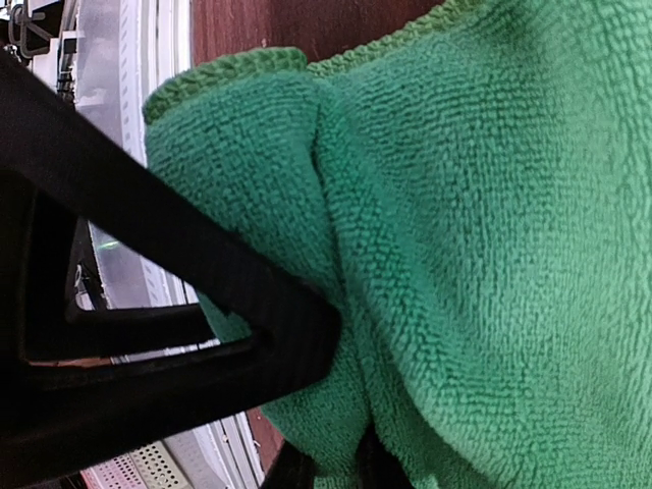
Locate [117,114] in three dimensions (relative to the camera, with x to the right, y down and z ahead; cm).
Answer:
(-17.2, -10.3, 22.9)

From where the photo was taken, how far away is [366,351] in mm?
72

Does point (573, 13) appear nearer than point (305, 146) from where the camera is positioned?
Yes

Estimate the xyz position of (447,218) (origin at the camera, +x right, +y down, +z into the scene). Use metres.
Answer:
(0.022, -0.004, 0.062)

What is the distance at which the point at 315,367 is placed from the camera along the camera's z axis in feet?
0.205

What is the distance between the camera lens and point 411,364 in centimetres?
6.4

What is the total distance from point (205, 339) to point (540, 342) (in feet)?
0.274

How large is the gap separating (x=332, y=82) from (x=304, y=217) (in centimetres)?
3.3

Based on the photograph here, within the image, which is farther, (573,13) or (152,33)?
(152,33)

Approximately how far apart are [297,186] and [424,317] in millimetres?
34

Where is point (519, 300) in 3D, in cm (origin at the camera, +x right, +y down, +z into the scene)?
(3.5, 1.1, 5.7)

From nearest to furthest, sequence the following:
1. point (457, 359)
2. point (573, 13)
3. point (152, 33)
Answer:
point (573, 13) < point (457, 359) < point (152, 33)

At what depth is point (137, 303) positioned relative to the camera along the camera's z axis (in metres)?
0.309

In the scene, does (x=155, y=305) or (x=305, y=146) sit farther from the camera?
(x=155, y=305)

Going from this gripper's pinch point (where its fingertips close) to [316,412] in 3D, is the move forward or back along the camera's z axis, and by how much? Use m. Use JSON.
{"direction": "back", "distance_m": 0.023}

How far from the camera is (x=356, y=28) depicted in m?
0.071

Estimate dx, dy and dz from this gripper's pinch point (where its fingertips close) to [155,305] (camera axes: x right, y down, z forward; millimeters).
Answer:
(-141, -5, 155)

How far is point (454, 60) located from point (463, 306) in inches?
1.85

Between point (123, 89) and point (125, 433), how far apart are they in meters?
0.253

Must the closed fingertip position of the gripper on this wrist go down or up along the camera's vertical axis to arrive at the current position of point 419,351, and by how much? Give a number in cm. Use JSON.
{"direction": "up", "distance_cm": 3.3}

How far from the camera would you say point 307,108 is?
0.065 m

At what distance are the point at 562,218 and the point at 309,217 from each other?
0.046 meters

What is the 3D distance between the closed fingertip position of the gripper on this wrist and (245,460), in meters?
0.174

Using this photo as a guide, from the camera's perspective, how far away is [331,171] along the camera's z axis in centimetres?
6.8

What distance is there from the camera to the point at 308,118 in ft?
0.216

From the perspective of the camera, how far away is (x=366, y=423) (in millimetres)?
73

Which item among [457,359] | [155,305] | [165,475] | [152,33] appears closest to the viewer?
[457,359]
